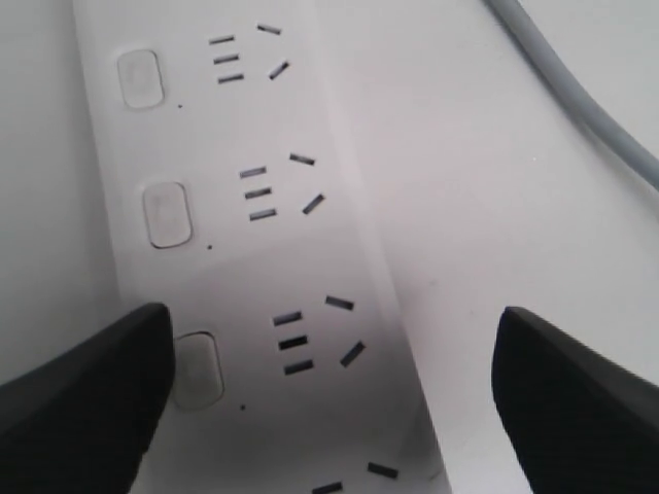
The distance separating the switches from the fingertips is 39 mm.
